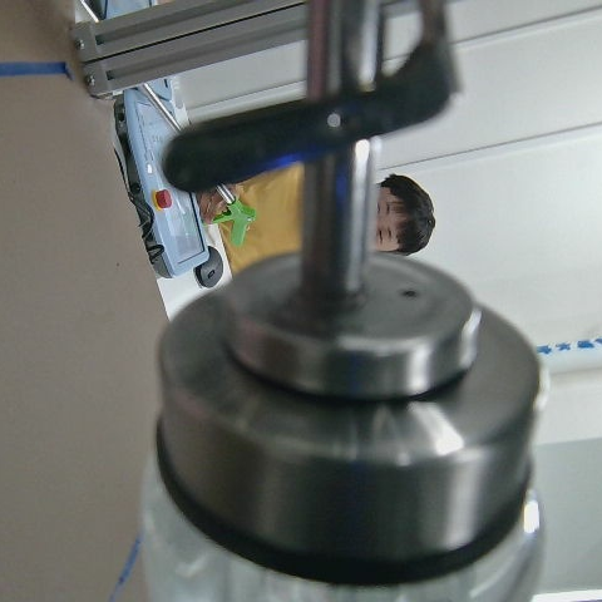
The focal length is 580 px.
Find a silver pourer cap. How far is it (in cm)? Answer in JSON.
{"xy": [388, 477], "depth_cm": 13.9}
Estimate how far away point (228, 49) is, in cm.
53.0
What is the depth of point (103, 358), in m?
0.515
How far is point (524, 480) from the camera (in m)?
0.173
